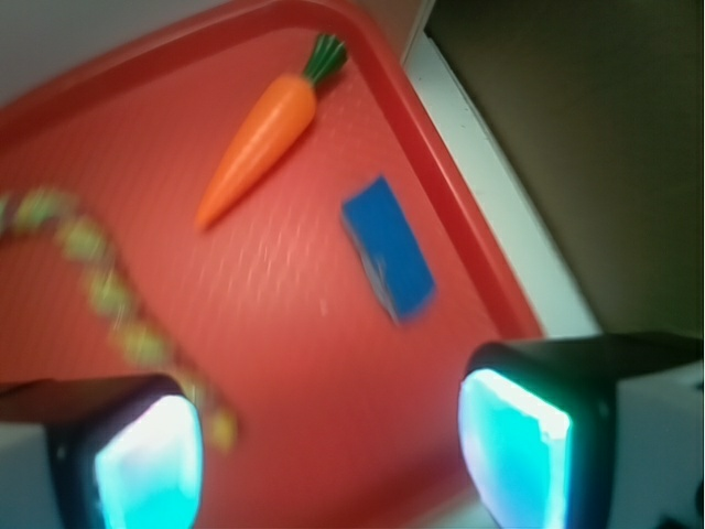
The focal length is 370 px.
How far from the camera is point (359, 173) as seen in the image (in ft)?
0.71

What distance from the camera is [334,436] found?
0.20m

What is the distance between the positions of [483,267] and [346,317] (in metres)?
0.08

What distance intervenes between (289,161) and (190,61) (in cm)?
9.0

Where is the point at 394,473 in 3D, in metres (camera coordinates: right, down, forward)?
(0.033, 0.113, 0.197)

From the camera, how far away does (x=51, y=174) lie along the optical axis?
0.20m

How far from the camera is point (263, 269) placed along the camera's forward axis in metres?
0.21

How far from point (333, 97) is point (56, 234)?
18.2 centimetres

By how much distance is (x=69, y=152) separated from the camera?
0.672ft

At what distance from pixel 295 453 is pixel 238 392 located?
0.04 m

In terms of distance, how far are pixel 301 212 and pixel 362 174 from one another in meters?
0.04

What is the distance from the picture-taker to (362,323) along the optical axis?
207 mm

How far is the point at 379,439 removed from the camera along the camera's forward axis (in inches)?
7.84

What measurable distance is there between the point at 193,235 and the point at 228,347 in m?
0.07

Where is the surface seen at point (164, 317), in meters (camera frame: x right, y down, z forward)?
(-0.094, 0.027, 0.198)

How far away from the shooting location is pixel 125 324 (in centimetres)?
19.6

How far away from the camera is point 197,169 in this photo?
210 millimetres

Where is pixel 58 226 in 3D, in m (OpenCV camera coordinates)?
(-0.159, -0.025, 0.200)
